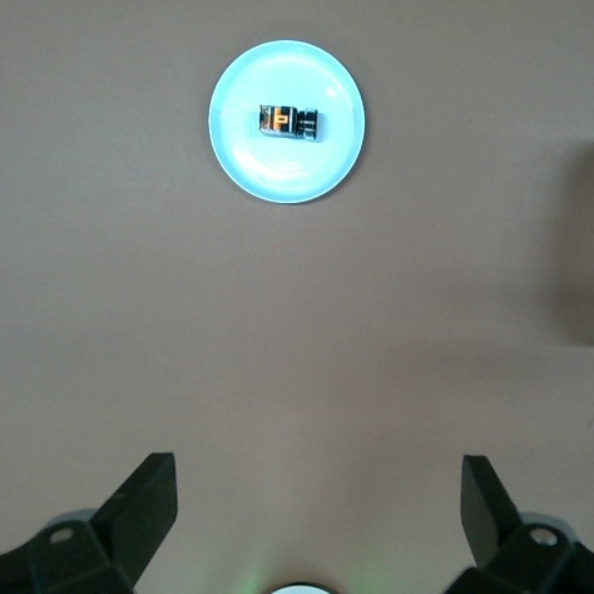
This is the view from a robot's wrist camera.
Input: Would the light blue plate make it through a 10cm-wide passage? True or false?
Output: false
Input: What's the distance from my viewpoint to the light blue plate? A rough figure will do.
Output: ~57cm
